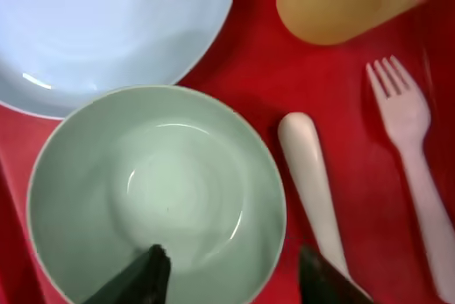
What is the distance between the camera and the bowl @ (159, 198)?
17.6 cm.
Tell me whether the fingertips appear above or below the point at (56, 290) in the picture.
Above.
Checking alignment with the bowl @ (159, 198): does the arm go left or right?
Left.
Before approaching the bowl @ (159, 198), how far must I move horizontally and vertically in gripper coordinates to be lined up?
4.5 cm left, 2.7 cm down.
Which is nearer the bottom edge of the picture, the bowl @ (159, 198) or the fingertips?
The fingertips.
